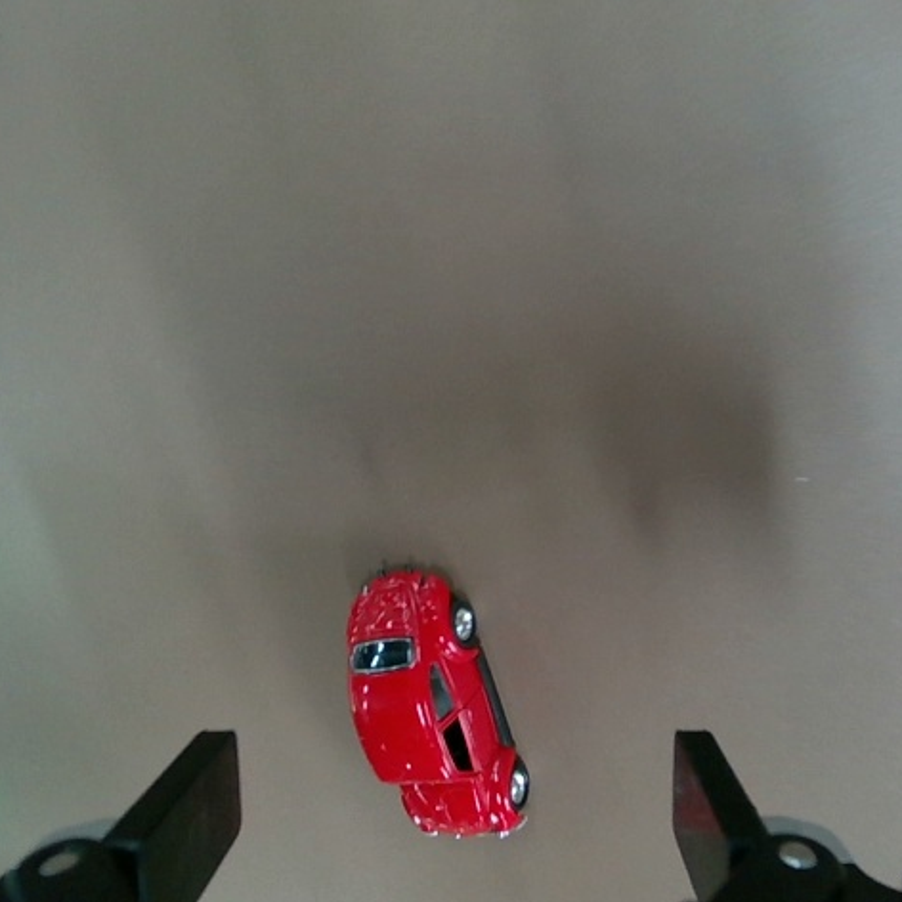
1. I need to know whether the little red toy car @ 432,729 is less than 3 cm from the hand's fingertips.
no
